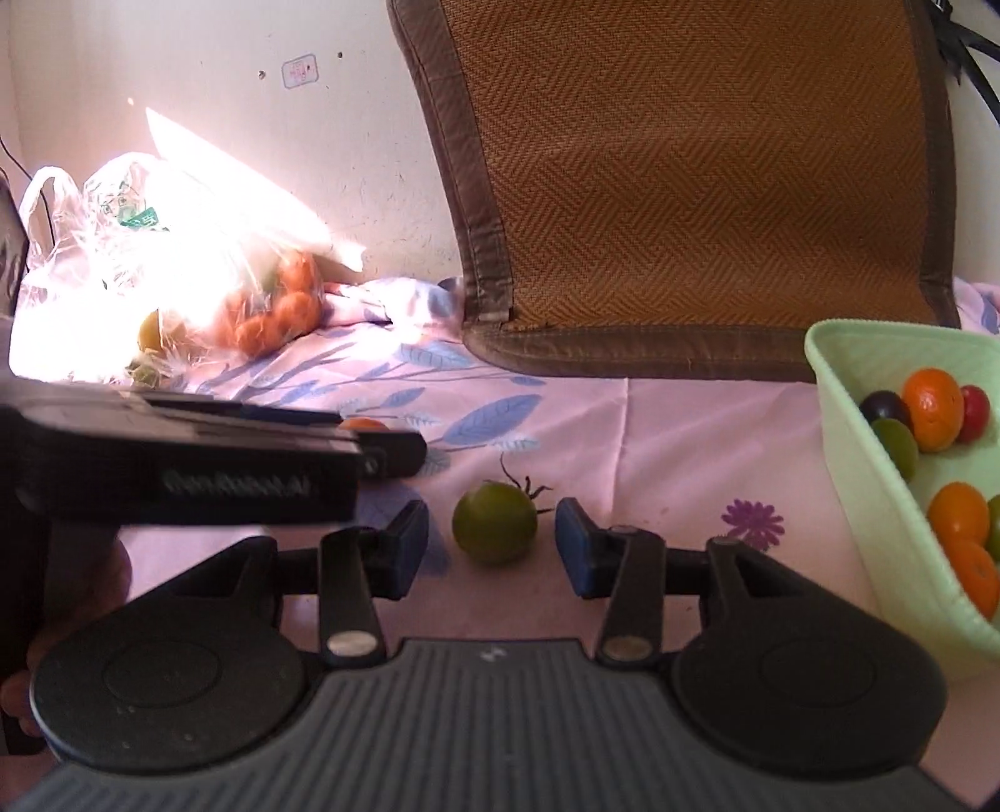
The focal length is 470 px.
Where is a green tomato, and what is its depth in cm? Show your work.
Location: (494, 523)
Edge pixels: (452, 523), (537, 523)
Apparent span = 537 − 452 = 85 px
Real span ≈ 2.8 cm
Depth = focal length × real span / apparent span = 470 × 2.8 / 85 = 15.5 cm
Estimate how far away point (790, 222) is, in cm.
24.7
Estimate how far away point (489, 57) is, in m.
0.242
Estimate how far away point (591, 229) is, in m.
0.299
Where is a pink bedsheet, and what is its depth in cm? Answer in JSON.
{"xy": [689, 461], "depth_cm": 18.4}
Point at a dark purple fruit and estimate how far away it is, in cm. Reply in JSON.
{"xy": [883, 404], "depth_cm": 15.3}
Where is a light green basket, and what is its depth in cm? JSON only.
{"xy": [855, 359], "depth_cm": 16.8}
